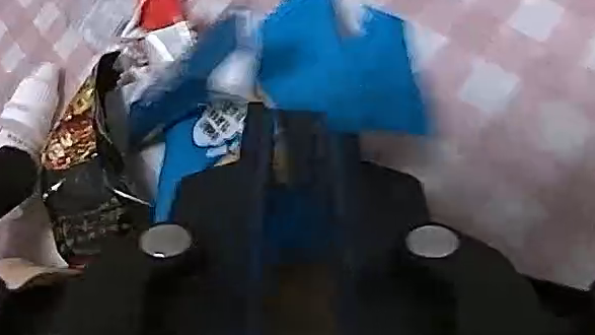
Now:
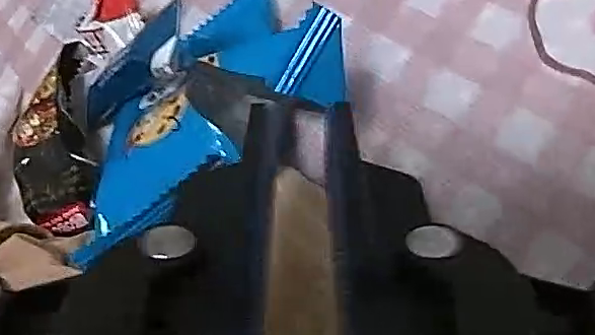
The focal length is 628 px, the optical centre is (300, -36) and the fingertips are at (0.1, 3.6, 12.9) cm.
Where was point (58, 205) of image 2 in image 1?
[97, 245]
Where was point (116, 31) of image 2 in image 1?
[162, 41]
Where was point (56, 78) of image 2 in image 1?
[92, 92]
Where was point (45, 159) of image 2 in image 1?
[79, 187]
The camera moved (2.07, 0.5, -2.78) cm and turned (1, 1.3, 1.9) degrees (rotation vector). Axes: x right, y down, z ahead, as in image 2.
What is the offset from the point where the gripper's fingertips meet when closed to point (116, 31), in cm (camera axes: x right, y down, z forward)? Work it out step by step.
In image 1: (162, 41)
Lens distortion: too large to triangulate
Depth by eye ≈ 21.2 cm
Right of the camera ≈ -6.4 cm
Down from the camera ≈ 2.4 cm
Offset = (right, down, depth) - fingertips = (-6.4, 2.4, 21.2) - (0.1, 3.6, 12.9) = (-6.5, -1.2, 8.3) cm
If I closed now, would that point be between the fingertips? no
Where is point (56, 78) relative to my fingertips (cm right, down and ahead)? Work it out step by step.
In image 1: (92, 92)
Lens distortion: large, but it has little effect on this depth
With the camera's turn undone = (92, 92) rotated by (-1, -1.3, -1.9) degrees = (80, 112)
Disparity in y = 112 - 78 = 34 px
Pixels from centre = 112 - (-36) = 148 px
Depth = (focal length * move down - pixels from centre * move ahead) / disparity = (628 * 0.5 - 148 * (-2.78)) / 34 = (314 - (-411.44)) / 34 = 725.44 / 34 = 21.3 cm
Right of the camera ≈ -8.9 cm
Down from the camera ≈ 4.2 cm
Offset = (right, down, depth) - fingertips = (-8.9, 4.2, 21.3) - (0.1, 3.6, 12.9) = (-9.0, 0.6, 8.4) cm
If I closed now, would that point be between the fingertips? no
